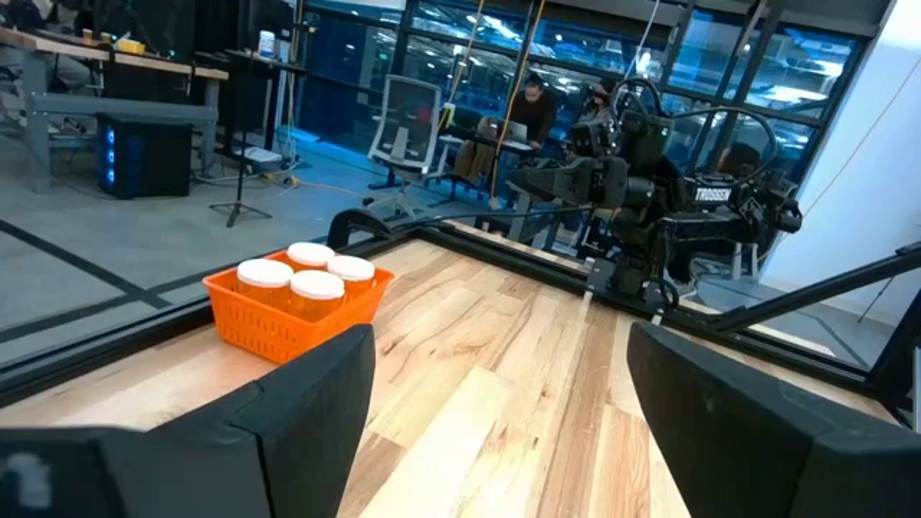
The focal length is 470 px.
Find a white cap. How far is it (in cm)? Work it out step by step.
Position in the image: (261, 272)
Edge pixels: (238, 273), (292, 273)
Size in the image = 292 − 238 = 54 px
True size ≈ 4.3 cm
Depth = focal length × true size ÷ size in the image = 470 × 4.3 ÷ 54 = 37.4 cm
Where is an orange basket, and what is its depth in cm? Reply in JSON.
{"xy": [256, 325], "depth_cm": 38.5}
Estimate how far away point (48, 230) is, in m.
2.20
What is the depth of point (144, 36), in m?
2.89
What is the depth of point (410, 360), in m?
0.46
